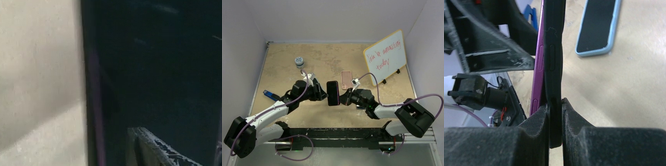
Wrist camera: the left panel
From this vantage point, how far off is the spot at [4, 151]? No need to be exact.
0.23m
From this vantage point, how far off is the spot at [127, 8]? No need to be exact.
0.14m
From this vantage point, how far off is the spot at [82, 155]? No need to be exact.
0.29m
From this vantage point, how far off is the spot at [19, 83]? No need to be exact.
0.24m
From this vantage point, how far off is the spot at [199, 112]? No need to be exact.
0.17m
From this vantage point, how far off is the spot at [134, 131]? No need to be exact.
0.15m
